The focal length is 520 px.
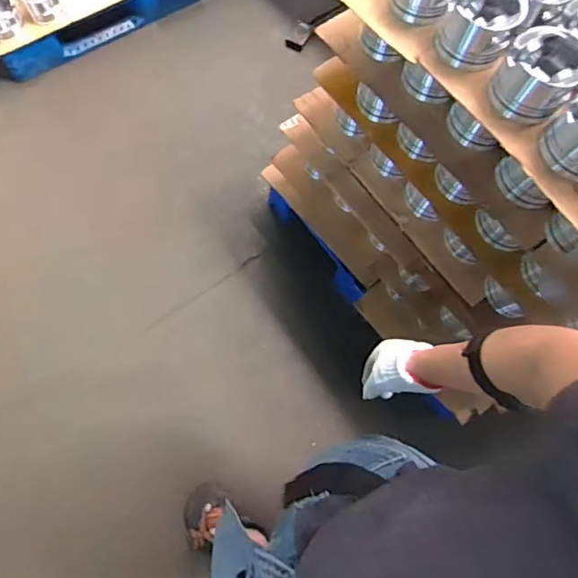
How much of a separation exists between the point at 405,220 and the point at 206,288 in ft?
2.21

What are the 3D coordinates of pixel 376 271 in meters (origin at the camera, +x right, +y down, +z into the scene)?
(0.225, -0.049, 1.350)

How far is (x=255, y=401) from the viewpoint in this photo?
57.58 inches

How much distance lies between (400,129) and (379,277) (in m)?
0.45

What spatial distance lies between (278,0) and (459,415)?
1628 mm

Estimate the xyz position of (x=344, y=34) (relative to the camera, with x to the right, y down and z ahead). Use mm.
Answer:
(110, -502, 977)

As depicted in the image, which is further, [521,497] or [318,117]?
[318,117]

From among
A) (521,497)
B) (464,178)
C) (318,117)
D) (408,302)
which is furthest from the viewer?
(408,302)

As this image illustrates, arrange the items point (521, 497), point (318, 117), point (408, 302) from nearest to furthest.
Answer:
point (521, 497) < point (318, 117) < point (408, 302)

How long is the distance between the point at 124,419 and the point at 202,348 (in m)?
0.28

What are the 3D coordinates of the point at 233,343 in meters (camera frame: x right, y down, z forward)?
(-0.159, 0.150, 1.499)

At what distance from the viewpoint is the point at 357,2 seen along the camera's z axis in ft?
2.87

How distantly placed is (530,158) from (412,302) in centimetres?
57.1

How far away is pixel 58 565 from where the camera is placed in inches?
52.97

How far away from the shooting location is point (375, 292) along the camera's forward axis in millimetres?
1386

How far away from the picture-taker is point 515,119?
842 mm

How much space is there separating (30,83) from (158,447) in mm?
1305

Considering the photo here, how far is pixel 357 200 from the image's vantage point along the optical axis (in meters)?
1.18

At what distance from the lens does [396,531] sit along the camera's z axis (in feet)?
0.91

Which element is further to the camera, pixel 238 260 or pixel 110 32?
pixel 110 32

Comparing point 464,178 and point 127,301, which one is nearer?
point 464,178

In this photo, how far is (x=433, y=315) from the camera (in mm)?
1283

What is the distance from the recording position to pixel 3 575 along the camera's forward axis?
1.31 m
